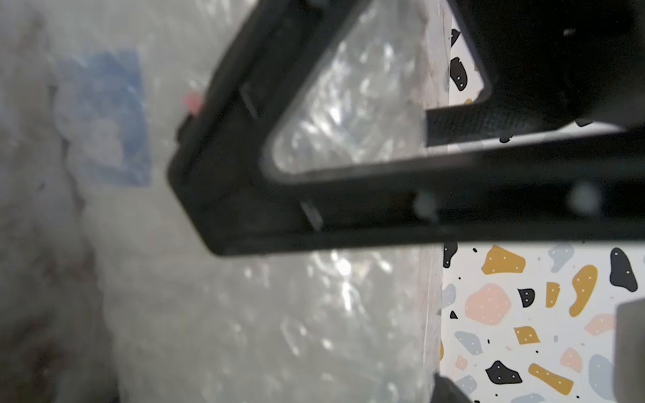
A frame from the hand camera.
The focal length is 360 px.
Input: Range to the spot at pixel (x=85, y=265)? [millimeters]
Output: 82 millimeters
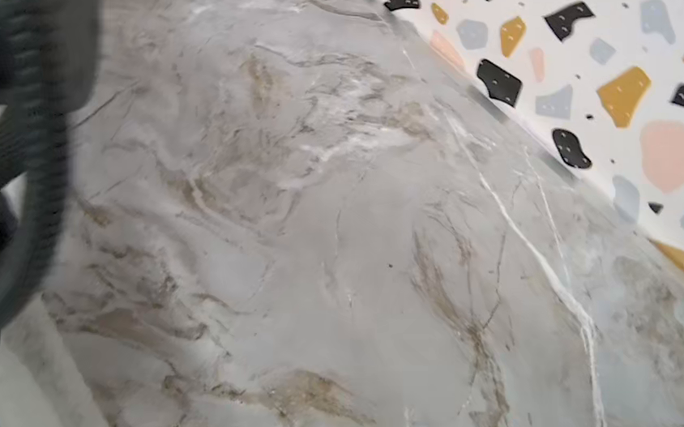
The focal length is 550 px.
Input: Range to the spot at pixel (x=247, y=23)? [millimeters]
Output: 539 millimeters
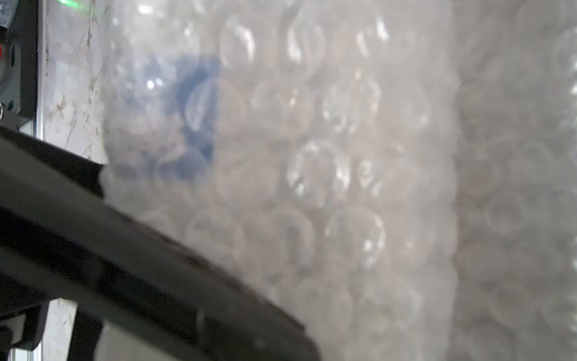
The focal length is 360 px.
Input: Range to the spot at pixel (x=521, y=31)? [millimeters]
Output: 95 millimeters
